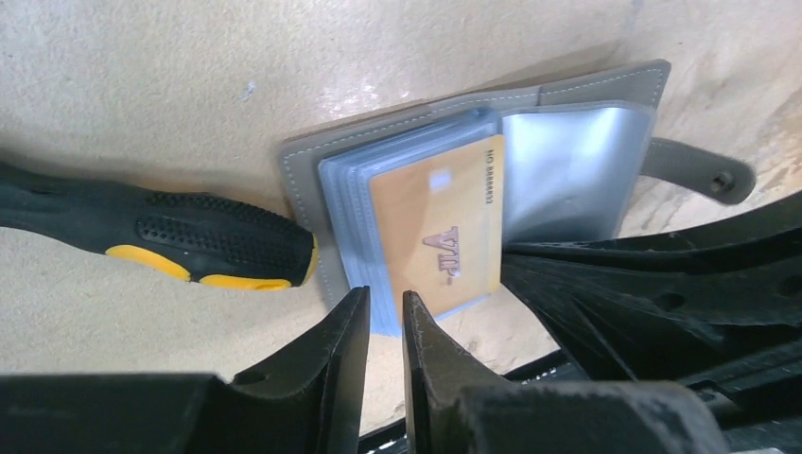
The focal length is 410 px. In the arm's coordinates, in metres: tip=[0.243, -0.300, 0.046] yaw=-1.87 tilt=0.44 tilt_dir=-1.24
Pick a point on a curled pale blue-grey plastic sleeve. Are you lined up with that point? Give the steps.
Curled pale blue-grey plastic sleeve: pixel (577, 144)
Where the gripper would land: (371, 269)
Offset right in the picture ≈ 0.092 m
Offset up in the picture ≈ 0.039 m
Picture right, in the arm's axes = (cos(yaw), sin(yaw)) = (cos(-1.87), sin(-1.87)) = (-0.295, -0.956)
Picture up, in the arm's axes = (-sin(yaw), cos(yaw)) = (0.956, -0.295)
Move = offset right * picture right + offset up * picture up = 0.092 * (-0.295, -0.956) + 0.039 * (0.956, -0.295) = (0.010, -0.099) m
New position = tip + move = (0.243, -0.300) + (0.010, -0.099) = (0.253, -0.399) m
Length of the move = sqrt(0.010^2 + (-0.099)^2) = 0.100 m
Lined up (within 0.02 m)? 0.100 >= 0.02, so no
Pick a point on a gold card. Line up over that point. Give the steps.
Gold card: pixel (438, 196)
Where the gripper would land: (371, 269)
Offset right in the picture ≈ 0.025 m
Offset up in the picture ≈ 0.030 m
Picture right, in the arm's axes = (cos(yaw), sin(yaw)) = (cos(-1.87), sin(-1.87)) = (-0.295, -0.956)
Picture up, in the arm's axes = (-sin(yaw), cos(yaw)) = (0.956, -0.295)
Move = offset right * picture right + offset up * picture up = 0.025 * (-0.295, -0.956) + 0.030 * (0.956, -0.295) = (0.021, -0.033) m
New position = tip + move = (0.243, -0.300) + (0.021, -0.033) = (0.264, -0.333) m
Length of the move = sqrt(0.021^2 + (-0.033)^2) = 0.039 m
Lined up before moving (within 0.02 m)? 0.039 >= 0.02, so no
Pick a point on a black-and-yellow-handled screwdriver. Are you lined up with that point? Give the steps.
Black-and-yellow-handled screwdriver: pixel (213, 240)
Where the gripper would land: (371, 269)
Offset right in the picture ≈ -0.051 m
Offset up in the picture ≈ 0.030 m
Picture right, in the arm's axes = (cos(yaw), sin(yaw)) = (cos(-1.87), sin(-1.87)) = (-0.295, -0.956)
Picture up, in the arm's axes = (-sin(yaw), cos(yaw)) = (0.956, -0.295)
Move = offset right * picture right + offset up * picture up = -0.051 * (-0.295, -0.956) + 0.030 * (0.956, -0.295) = (0.044, 0.040) m
New position = tip + move = (0.243, -0.300) + (0.044, 0.040) = (0.287, -0.260) m
Length of the move = sqrt(0.044^2 + 0.040^2) = 0.059 m
Lined up (within 0.02 m)? 0.059 >= 0.02, so no
